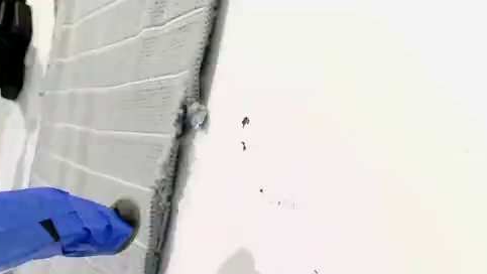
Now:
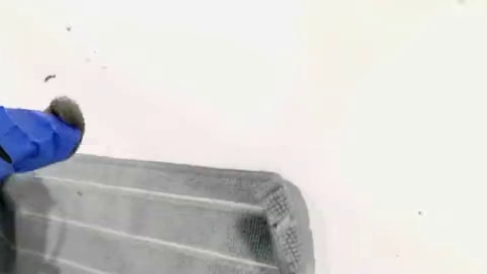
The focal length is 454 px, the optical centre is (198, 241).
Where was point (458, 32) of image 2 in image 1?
out of view
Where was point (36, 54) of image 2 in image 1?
out of view
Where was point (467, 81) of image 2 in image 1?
out of view
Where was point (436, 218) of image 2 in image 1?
out of view
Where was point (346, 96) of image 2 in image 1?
out of view
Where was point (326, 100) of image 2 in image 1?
out of view
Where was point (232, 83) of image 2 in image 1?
out of view
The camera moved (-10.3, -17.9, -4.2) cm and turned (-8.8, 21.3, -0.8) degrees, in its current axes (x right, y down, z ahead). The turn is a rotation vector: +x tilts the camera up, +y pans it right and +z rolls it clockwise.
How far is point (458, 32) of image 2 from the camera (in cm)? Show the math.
Match in image 1: out of view, so can't triangulate
Depth ≈ 14.9 cm
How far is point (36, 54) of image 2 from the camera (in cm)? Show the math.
Match in image 1: out of view, so can't triangulate
Depth ≈ 29.5 cm
